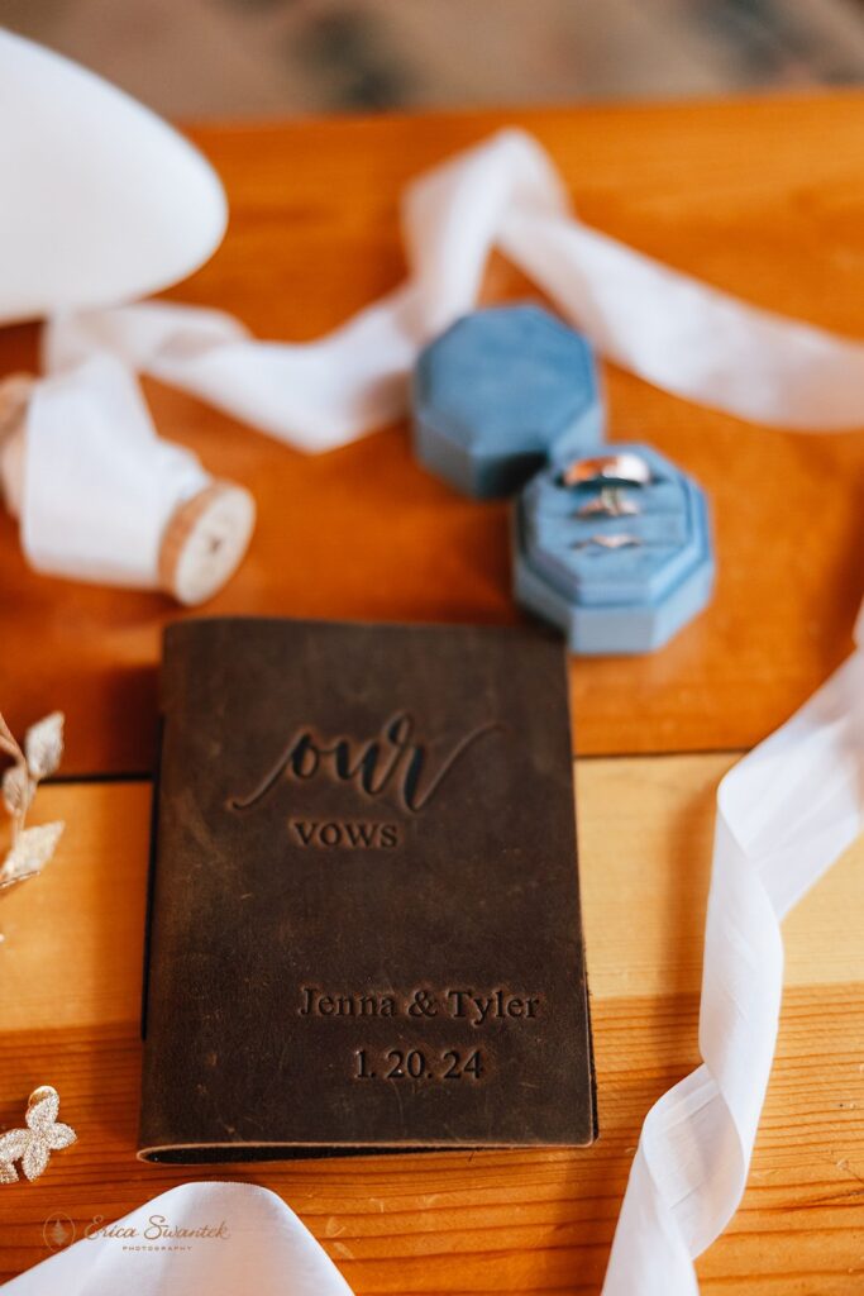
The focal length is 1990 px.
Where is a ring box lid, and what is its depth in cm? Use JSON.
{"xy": [504, 399], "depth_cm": 54.8}
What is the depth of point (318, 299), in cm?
60.4
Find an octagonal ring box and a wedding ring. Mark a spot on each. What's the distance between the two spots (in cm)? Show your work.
Octagonal ring box: pixel (614, 575), depth ≈ 51.5 cm
Wedding ring: pixel (607, 471), depth ≈ 52.6 cm
Difference in the image plane ≈ 2.8 cm
Depth difference = 52.6 − 51.5 = 1.1 cm
Straight-line distance = √(difference in the image plane² + depth difference²) = √(2.8² + 1.1²) = 3.0 cm
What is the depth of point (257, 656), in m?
0.523
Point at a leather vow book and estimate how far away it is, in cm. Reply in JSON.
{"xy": [364, 895], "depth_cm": 49.4}
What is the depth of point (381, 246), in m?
0.613
